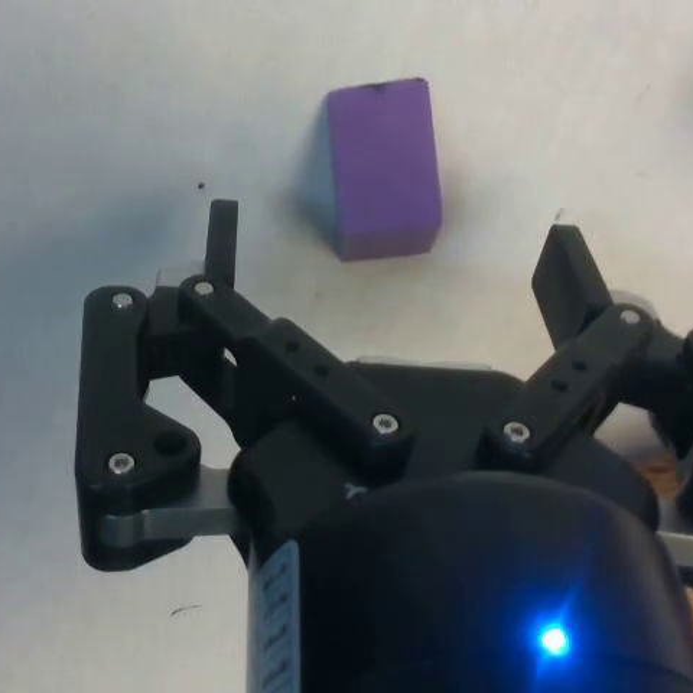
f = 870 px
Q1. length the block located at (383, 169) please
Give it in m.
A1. 0.053m.

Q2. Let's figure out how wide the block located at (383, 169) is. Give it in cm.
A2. 2.9cm.

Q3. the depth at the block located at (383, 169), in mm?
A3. 249mm.

